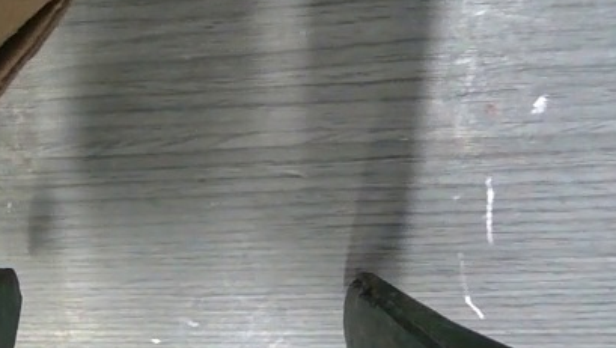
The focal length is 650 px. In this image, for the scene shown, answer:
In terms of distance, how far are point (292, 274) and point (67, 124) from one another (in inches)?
2.43

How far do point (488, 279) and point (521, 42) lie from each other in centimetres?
5.5

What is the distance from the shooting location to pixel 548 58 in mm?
129

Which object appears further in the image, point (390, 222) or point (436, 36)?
point (390, 222)

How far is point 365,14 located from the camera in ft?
0.404

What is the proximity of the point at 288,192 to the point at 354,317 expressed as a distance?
0.030 meters

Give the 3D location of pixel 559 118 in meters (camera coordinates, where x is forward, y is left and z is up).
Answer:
(0.135, -0.047, 0.010)

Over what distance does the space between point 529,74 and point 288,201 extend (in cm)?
5.2

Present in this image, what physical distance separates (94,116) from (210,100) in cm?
2.5

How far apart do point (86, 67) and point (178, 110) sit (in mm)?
20

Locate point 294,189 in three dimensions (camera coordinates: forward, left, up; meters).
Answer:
(0.141, 0.003, -0.003)

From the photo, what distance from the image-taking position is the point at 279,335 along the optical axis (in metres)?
0.163

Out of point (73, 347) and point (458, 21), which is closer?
point (458, 21)

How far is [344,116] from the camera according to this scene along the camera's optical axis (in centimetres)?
13.3

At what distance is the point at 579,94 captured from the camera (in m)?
0.133

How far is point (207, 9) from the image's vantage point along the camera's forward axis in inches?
4.76

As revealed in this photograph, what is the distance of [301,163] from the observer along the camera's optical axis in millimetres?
138

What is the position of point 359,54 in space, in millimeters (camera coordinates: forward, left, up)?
(127, -9, 22)

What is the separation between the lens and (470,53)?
128 millimetres

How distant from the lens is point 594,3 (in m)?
0.125
